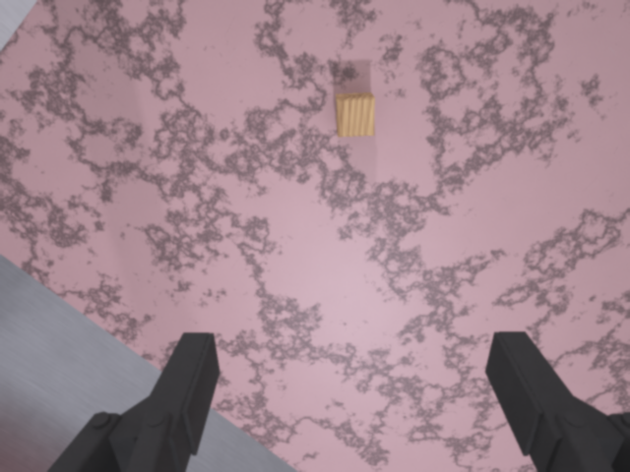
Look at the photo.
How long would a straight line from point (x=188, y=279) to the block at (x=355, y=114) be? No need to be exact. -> Roughly 25 centimeters.
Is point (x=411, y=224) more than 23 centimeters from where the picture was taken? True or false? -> True.
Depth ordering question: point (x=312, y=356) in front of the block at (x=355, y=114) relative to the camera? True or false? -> False.
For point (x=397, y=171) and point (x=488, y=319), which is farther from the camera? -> Point (x=488, y=319).
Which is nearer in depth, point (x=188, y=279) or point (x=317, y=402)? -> Point (x=188, y=279).
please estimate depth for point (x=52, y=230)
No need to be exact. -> Roughly 44 centimeters.
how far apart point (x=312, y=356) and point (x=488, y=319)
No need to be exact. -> Roughly 21 centimeters.
